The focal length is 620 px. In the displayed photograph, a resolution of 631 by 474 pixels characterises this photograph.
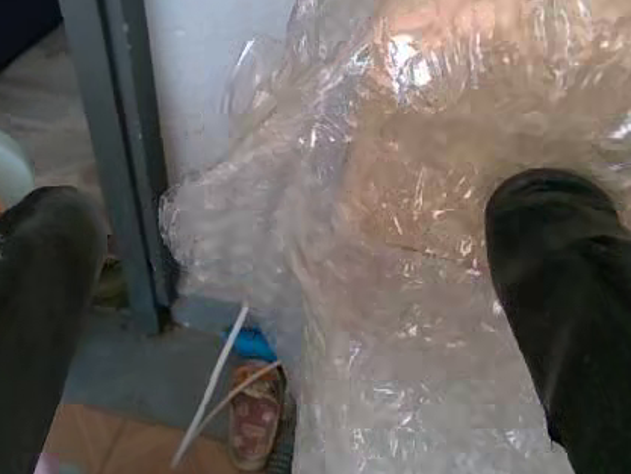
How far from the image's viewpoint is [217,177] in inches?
5.46

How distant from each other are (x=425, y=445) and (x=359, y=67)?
87 mm

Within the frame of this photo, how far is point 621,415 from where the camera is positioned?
7.0 centimetres

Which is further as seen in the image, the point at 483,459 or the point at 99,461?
the point at 99,461

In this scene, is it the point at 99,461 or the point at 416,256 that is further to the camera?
the point at 99,461

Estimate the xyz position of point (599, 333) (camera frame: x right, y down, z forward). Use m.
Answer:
(0.032, 0.011, 0.073)

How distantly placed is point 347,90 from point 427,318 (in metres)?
0.049

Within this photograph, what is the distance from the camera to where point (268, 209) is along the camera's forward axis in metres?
0.132

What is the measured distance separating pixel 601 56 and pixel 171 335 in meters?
0.952

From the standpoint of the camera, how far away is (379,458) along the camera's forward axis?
0.491 feet

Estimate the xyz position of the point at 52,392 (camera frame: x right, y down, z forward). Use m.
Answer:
(-0.035, 0.021, 0.079)

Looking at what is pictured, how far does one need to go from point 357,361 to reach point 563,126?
0.068 meters

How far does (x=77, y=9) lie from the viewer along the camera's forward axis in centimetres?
66.0

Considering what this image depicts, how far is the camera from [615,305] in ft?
0.233

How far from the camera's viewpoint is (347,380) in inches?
5.62

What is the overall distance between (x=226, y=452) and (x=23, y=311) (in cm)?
87.4

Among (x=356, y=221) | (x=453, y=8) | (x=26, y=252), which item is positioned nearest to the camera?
(x=26, y=252)

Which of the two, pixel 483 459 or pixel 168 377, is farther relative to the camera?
pixel 168 377

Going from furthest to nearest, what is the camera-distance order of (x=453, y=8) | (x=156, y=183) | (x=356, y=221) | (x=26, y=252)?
(x=156, y=183) → (x=356, y=221) → (x=453, y=8) → (x=26, y=252)

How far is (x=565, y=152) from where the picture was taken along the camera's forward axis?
0.318ft

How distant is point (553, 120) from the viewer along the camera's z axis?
0.307 feet

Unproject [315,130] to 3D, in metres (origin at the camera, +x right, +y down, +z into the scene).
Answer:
(0.000, -0.019, 0.111)
